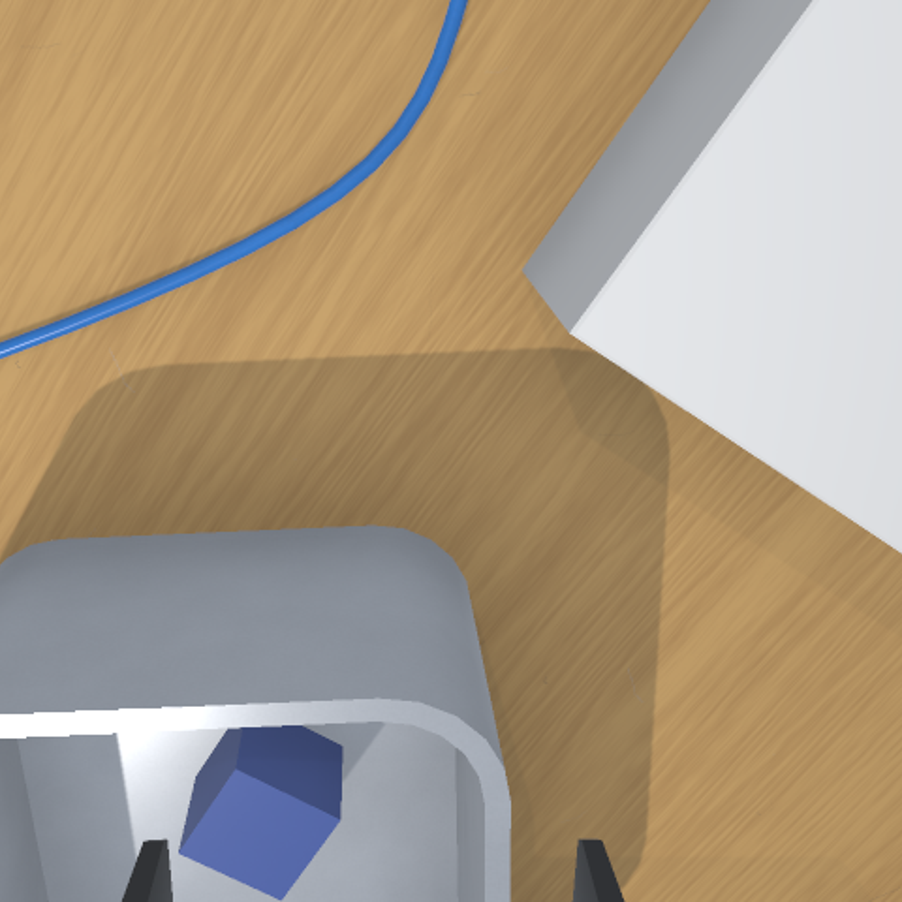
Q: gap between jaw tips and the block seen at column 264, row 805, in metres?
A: about 0.175 m
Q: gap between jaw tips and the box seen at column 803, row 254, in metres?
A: about 0.145 m
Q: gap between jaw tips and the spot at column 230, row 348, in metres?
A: about 0.178 m
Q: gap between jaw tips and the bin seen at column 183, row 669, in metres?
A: about 0.118 m
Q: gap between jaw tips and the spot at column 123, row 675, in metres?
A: about 0.122 m
